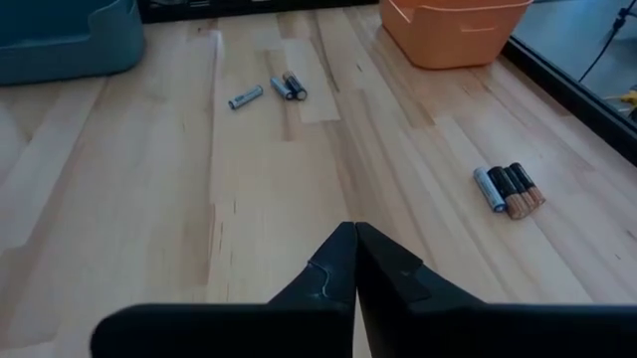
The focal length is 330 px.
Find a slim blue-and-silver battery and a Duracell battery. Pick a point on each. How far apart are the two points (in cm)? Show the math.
Slim blue-and-silver battery: pixel (488, 187), depth ~ 26.9 cm
Duracell battery: pixel (519, 210), depth ~ 25.2 cm
Difference across the image ~ 2.4 cm
Depth difference = 26.9 - 25.2 = 1.7 cm
Straight-line distance = sqrt(difference across the image**2 + depth difference**2) = sqrt(2.4**2 + 1.7**2) = 2.9 cm
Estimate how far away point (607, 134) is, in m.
0.318
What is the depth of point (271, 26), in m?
0.505
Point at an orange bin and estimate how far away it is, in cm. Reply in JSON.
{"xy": [450, 34], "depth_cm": 36.8}
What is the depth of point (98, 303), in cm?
21.4
